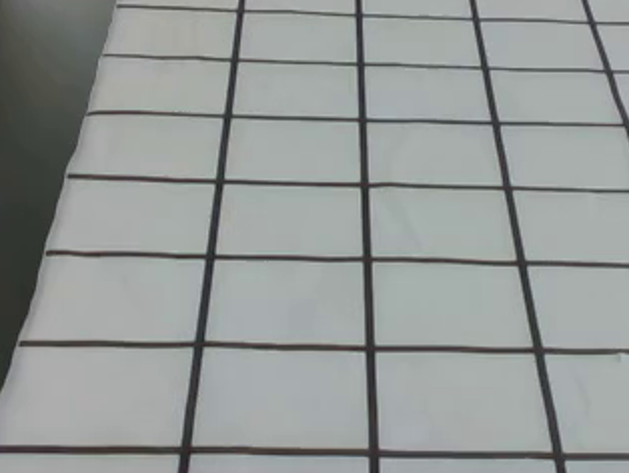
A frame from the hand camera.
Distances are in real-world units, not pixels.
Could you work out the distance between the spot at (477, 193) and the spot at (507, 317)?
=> 6.8 cm.
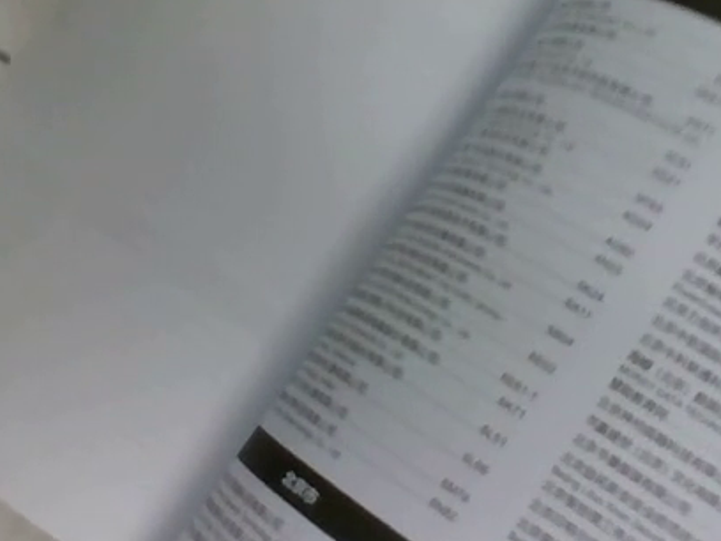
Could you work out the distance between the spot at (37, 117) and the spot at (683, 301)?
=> 28.5 cm.
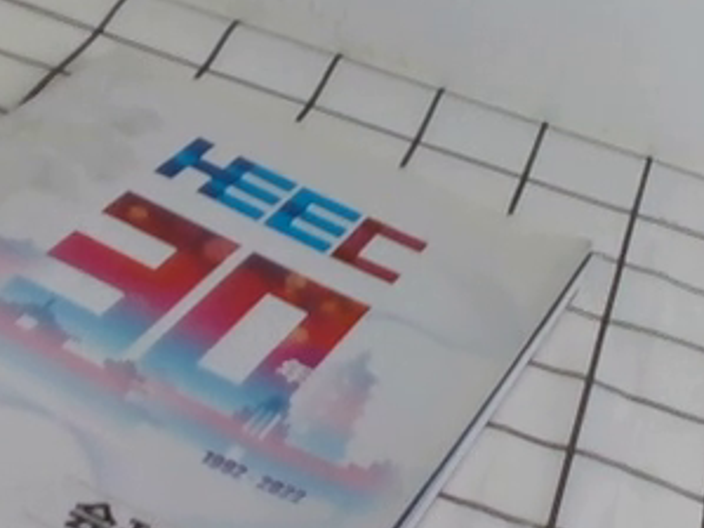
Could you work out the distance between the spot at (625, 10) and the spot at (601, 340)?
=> 15.9 cm.
